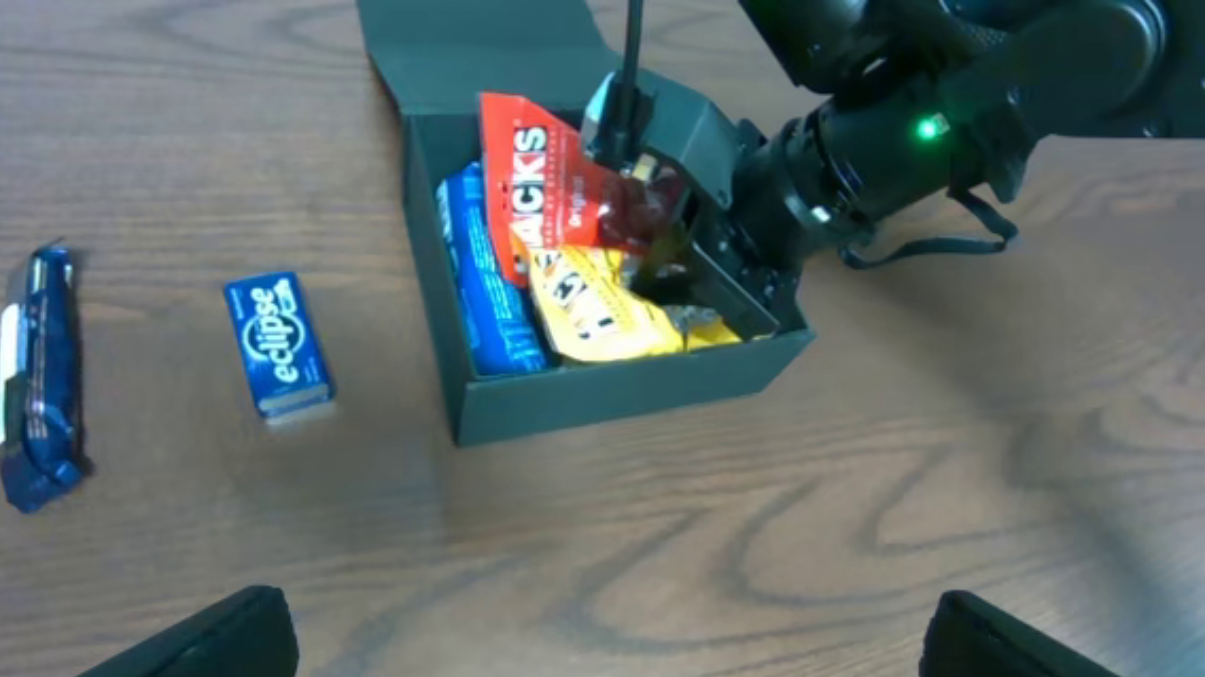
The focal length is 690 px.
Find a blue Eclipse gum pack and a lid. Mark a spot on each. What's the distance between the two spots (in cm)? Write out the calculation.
Blue Eclipse gum pack: pixel (274, 338), depth ≈ 37.3 cm
Lid: pixel (455, 49), depth ≈ 55.0 cm
Difference in the image plane ≈ 25.0 cm
Depth difference = 55.0 − 37.3 = 17.7 cm
Total distance = √(difference in the image plane² + depth difference²) = √(25.0² + 17.7²) = 30.6 cm
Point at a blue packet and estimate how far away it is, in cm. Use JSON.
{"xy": [39, 342], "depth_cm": 34.0}
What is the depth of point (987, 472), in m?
0.478
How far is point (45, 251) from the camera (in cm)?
36.2
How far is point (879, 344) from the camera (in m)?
0.510
